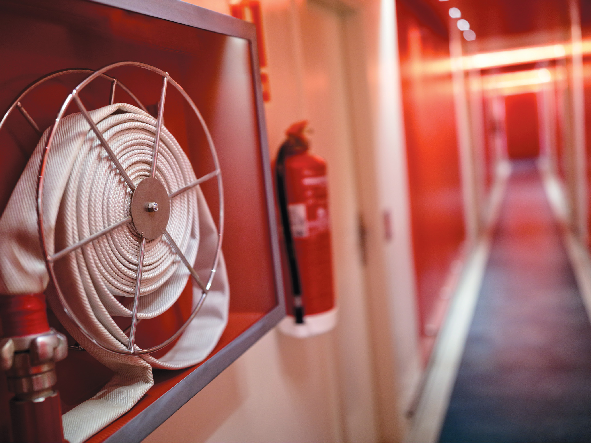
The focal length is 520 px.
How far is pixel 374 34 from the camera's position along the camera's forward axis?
2610 millimetres

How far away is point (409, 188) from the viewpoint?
3409 millimetres

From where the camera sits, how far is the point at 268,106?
1612mm

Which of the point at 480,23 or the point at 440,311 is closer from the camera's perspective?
the point at 440,311

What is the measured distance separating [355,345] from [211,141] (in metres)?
1.64

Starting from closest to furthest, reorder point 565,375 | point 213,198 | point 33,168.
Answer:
point 33,168, point 213,198, point 565,375

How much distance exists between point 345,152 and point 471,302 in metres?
3.06

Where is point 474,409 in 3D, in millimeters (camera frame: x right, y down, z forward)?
(1033, 1083, 2978)

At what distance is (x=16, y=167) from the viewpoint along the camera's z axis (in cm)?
74

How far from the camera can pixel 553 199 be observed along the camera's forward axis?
35.0 ft

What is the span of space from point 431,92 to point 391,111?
5.97 ft

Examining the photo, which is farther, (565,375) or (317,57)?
(565,375)

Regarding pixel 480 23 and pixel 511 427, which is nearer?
pixel 511 427

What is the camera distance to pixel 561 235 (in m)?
7.22

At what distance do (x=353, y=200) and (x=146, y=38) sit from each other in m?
1.69

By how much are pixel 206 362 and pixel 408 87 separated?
2.96 m

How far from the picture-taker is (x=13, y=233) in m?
0.68

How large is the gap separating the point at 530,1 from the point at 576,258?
285 cm

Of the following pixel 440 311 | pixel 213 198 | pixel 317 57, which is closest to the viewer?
pixel 213 198

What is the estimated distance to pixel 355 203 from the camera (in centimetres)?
255

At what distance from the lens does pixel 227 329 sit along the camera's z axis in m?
1.10

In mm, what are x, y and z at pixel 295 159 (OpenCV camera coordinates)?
(-1, -189, 1575)

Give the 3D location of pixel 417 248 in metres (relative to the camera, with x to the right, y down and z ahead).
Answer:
(0.84, 0.19, 3.57)
